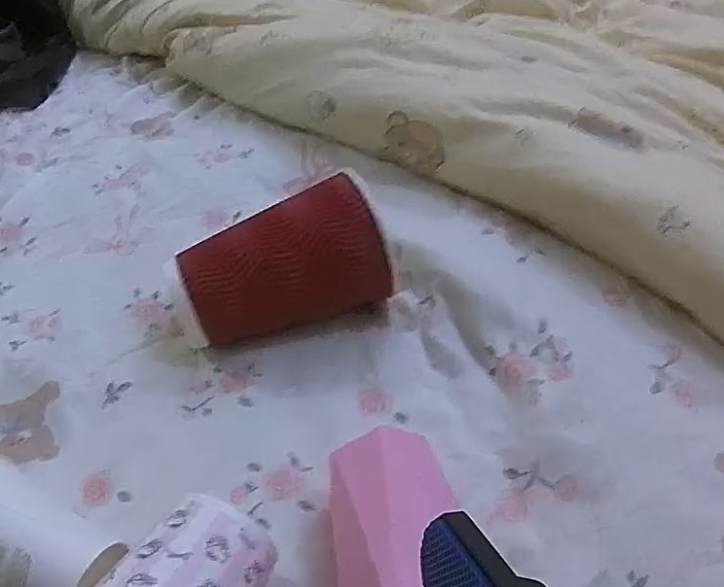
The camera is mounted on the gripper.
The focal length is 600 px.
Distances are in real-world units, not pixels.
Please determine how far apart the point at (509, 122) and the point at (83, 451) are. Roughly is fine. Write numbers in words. Thirty-eight centimetres.
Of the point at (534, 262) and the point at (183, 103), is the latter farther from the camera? Yep.
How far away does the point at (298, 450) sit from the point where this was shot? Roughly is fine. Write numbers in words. Thirty-two centimetres.
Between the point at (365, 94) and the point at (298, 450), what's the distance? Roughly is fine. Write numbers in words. Thirty-two centimetres.
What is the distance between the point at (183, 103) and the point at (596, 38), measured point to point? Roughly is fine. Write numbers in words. Fifty-one centimetres.
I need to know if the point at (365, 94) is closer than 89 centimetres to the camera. Yep.
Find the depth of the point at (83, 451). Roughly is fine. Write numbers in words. Thirty-three centimetres.
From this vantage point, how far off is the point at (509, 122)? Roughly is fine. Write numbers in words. Forty-four centimetres.
